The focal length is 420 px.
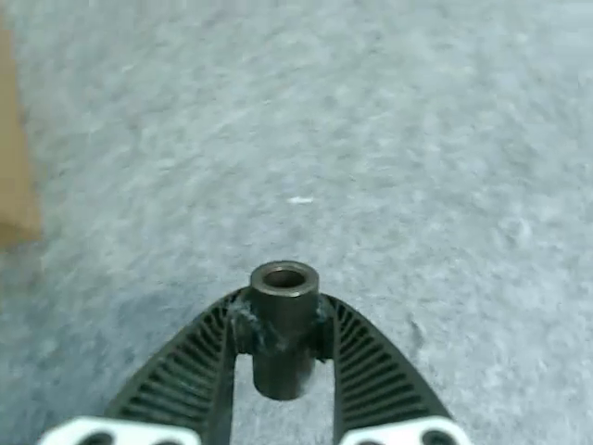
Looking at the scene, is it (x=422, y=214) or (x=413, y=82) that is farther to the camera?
(x=413, y=82)

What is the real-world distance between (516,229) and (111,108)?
0.730ft

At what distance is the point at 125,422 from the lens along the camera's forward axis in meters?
0.074

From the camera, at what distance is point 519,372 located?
18.7 centimetres

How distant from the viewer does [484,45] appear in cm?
23.6

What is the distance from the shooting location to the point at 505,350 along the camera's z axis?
19.0 centimetres

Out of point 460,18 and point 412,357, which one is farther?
point 460,18

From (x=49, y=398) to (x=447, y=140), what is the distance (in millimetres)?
230

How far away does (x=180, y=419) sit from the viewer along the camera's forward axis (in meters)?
0.078

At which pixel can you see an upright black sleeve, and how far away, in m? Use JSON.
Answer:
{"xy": [283, 325], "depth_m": 0.106}

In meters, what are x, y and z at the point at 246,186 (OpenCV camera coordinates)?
(-0.031, -0.019, 0.216)

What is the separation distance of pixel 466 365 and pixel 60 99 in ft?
0.828

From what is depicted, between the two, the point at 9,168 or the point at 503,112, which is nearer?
the point at 9,168

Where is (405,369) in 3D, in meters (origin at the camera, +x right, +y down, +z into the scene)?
(0.021, 0.032, 0.091)

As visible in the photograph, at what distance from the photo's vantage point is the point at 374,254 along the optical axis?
8.06 inches

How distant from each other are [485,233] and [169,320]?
0.159 meters

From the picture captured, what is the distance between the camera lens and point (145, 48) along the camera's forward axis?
0.242 metres

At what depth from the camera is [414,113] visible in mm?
226
